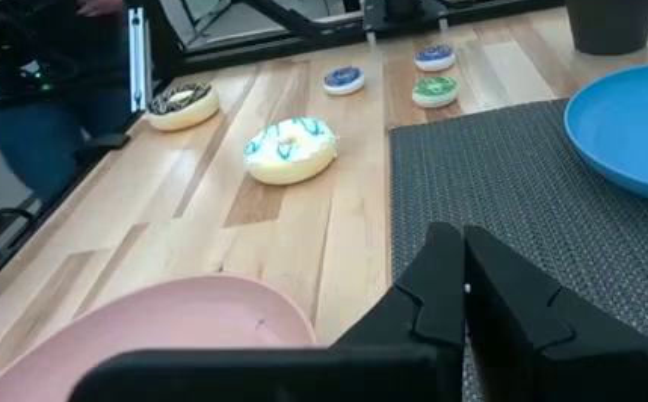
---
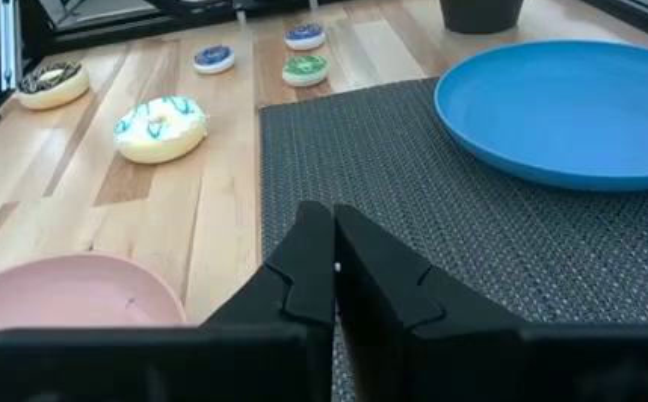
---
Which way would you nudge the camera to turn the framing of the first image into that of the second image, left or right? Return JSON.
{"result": "right"}
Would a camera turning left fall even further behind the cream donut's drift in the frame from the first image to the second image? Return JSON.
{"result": "no"}
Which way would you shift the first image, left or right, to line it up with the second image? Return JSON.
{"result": "left"}
